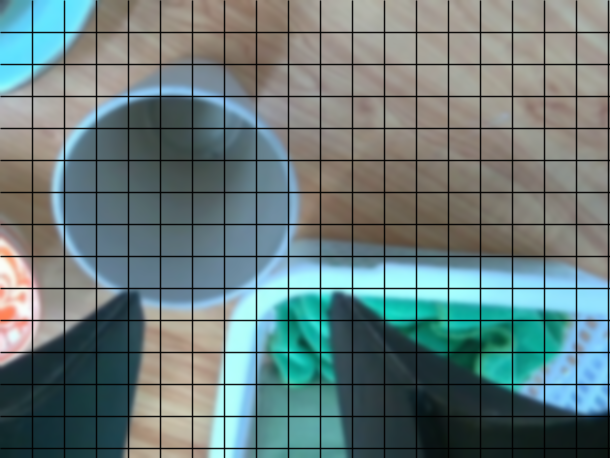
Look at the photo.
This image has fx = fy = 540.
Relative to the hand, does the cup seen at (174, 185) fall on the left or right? left
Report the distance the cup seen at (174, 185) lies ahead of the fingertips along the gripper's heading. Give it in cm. 12.7
